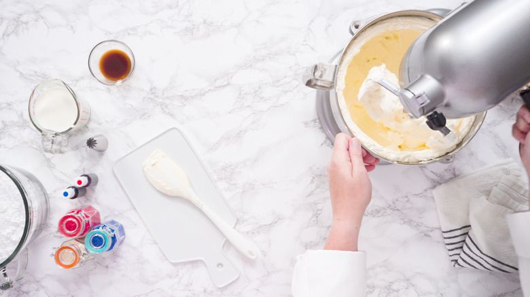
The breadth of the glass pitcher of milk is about 10.8 cm.
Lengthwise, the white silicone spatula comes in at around 26.4 cm.
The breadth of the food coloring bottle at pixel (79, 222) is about 4.7 cm.
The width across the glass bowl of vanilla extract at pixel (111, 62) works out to 8.1 cm.
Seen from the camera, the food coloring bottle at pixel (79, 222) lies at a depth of 65.5 cm.
